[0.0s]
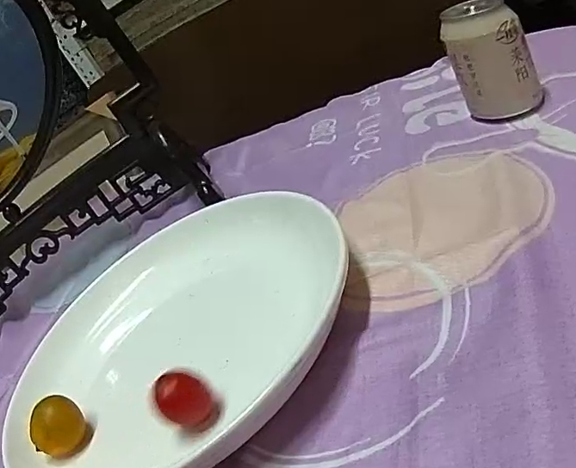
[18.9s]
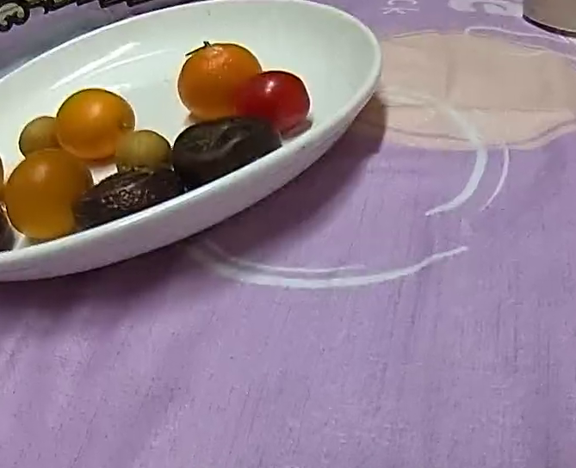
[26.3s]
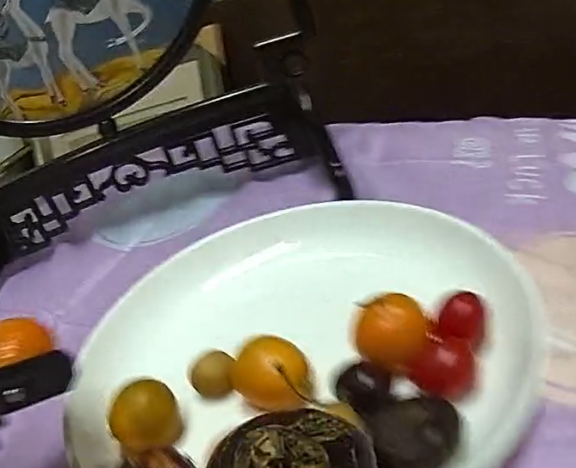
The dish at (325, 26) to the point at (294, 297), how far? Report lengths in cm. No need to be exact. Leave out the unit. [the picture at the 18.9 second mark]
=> 18
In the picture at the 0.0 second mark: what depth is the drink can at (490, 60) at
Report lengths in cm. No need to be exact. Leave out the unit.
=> 36
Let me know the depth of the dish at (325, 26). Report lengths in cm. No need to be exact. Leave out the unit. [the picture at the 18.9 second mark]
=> 28
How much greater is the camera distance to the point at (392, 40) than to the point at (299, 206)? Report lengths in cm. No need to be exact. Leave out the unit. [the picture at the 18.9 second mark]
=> 12
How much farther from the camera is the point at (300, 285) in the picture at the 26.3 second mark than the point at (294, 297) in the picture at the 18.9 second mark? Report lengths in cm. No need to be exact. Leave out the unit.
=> 18
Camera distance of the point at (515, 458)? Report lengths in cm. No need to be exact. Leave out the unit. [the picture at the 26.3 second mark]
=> 20
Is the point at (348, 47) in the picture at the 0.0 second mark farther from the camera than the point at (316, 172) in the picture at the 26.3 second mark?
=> Yes
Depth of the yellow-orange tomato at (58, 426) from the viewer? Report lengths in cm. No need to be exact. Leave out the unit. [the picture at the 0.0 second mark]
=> 28
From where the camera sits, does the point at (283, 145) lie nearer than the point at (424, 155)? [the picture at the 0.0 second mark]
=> No
